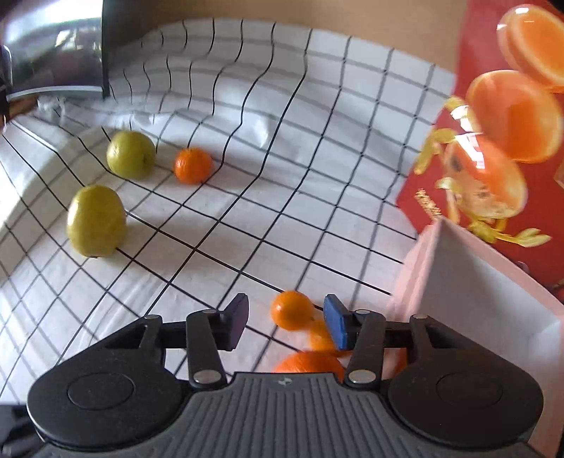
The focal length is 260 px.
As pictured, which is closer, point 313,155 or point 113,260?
point 113,260

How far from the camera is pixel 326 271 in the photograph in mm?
225

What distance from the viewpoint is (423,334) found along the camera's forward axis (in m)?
0.074

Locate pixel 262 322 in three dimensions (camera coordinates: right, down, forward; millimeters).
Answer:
(-17, 64, 191)

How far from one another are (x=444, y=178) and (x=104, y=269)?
0.329 meters

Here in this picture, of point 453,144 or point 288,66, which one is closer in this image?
point 453,144

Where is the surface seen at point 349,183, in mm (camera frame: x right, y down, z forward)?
(72, -61, 283)

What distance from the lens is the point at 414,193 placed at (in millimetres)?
254

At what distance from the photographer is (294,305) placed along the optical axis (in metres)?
0.177

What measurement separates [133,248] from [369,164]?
0.846 feet

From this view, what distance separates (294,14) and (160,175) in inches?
9.89

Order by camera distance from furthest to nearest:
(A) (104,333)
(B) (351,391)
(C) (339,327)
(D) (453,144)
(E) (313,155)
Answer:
(E) (313,155) → (D) (453,144) → (A) (104,333) → (C) (339,327) → (B) (351,391)

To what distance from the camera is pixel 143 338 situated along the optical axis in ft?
0.232

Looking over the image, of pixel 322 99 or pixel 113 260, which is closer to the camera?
pixel 113 260

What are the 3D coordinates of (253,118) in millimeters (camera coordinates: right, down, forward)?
(-34, -131, 266)

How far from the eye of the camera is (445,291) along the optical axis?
21.3cm

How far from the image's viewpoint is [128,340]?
7.2 centimetres

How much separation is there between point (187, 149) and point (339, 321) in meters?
0.244

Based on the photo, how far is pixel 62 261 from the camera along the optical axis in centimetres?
19.6

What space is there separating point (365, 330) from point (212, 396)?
5.3 centimetres

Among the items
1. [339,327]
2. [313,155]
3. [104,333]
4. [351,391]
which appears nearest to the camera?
[351,391]

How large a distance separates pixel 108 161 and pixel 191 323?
0.265 meters

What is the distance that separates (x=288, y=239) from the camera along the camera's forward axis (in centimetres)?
24.3
